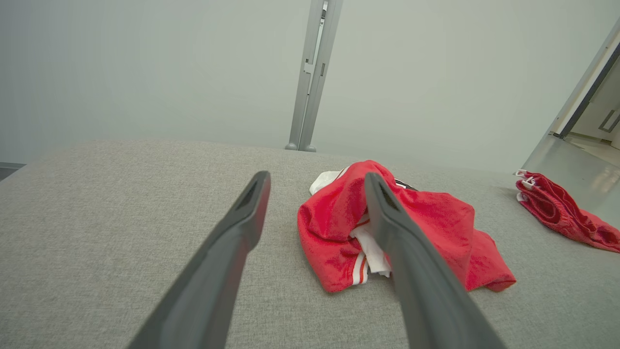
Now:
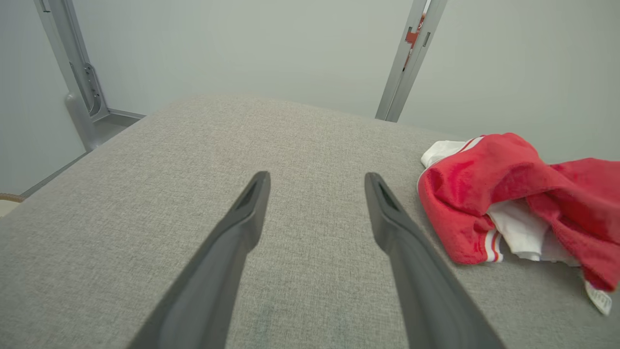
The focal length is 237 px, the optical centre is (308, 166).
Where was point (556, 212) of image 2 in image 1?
hidden
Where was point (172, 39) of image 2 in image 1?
[53, 77]
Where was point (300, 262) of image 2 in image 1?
hidden
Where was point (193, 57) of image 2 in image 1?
[82, 96]
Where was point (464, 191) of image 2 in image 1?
[329, 221]
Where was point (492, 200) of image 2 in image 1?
[353, 225]
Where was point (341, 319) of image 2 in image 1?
out of view
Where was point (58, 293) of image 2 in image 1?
out of view
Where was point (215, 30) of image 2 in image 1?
[105, 66]
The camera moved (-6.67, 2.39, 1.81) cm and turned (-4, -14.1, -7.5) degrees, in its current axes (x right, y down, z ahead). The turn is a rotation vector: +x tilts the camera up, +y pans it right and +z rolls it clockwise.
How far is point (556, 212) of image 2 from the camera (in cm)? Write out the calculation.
In image 1: hidden, so can't triangulate
Depth by eye ≈ 17.9 cm
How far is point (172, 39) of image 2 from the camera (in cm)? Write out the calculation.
In image 1: (53, 77)
Lens distortion: too large to triangulate
Depth by eye ≈ 69.1 cm
